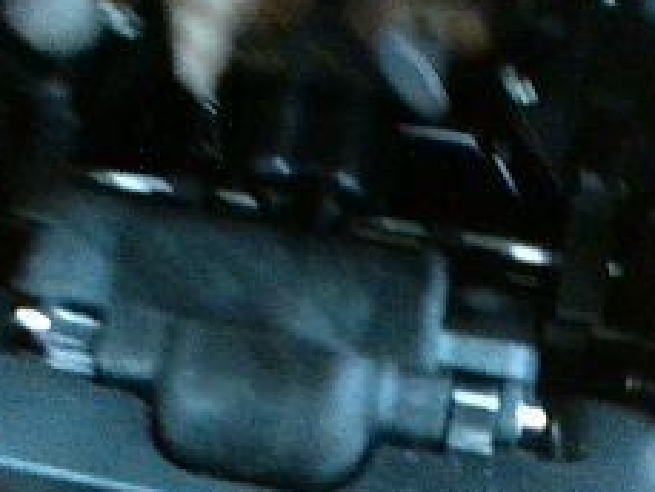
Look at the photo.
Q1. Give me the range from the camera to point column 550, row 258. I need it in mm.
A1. About 107 millimetres.

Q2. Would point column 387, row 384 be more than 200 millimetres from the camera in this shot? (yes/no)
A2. No.

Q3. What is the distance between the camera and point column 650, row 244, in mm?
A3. About 99 millimetres.

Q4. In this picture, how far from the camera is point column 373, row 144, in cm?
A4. Looks like 9.8 centimetres.

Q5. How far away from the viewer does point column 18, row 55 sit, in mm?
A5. Roughly 99 millimetres.

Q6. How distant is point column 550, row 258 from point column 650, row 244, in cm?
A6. roughly 1.3 centimetres

